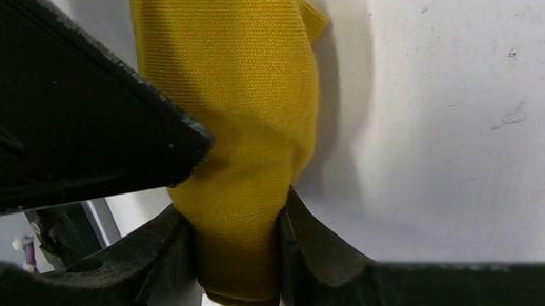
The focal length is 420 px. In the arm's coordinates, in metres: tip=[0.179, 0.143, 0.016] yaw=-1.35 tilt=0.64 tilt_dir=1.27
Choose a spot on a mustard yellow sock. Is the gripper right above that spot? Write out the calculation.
Mustard yellow sock: pixel (237, 97)
Spot straight below the gripper: (255, 174)
Offset right in the picture ≈ 0.018 m (measured in the arm's xy plane; from this camera angle, the point appears left of the landing spot)
Offset up in the picture ≈ 0.053 m
Picture right, in the arm's axes = (cos(yaw), sin(yaw)) = (cos(-1.35), sin(-1.35)) = (0.219, -0.976)
Picture up, in the arm's axes = (-sin(yaw), cos(yaw)) = (0.976, 0.219)
Move = offset right · picture right + offset up · picture up = 0.018 · (0.219, -0.976) + 0.053 · (0.976, 0.219) = (0.056, -0.006) m
Goal = tip + move = (0.179, 0.143) + (0.056, -0.006) = (0.235, 0.137) m
Length of the move = √(0.056² + (-0.006)²) = 0.056 m
Lined up (within 0.02 m)? 0.056 ≥ 0.02, so no
